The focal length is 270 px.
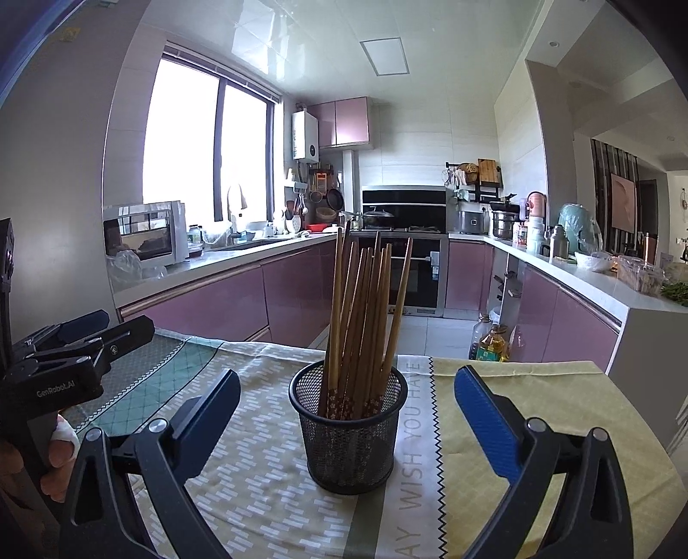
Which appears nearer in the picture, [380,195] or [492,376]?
[492,376]

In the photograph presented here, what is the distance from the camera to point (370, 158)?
2.675 metres

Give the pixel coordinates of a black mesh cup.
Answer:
(349,434)

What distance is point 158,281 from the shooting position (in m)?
0.652

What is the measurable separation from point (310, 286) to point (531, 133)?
2.015 meters

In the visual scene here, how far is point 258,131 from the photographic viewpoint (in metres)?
2.015

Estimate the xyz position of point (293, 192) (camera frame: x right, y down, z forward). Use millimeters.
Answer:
(-501, -1013, 2378)

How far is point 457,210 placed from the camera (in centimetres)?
251.1

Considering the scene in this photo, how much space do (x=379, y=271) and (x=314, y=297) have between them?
1.627 metres

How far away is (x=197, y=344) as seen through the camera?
42.4 cm

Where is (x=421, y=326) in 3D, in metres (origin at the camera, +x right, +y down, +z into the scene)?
(0.663, 0.249, 2.252)

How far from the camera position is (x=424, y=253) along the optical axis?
7.471 ft

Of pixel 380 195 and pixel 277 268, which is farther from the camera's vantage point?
pixel 380 195

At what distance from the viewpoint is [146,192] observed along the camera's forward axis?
1070 mm

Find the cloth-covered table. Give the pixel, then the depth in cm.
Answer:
(538, 404), 25.2 cm

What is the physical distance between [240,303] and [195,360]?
28.27 inches

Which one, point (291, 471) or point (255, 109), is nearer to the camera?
point (291, 471)

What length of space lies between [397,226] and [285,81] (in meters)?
1.859

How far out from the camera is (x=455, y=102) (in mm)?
2112
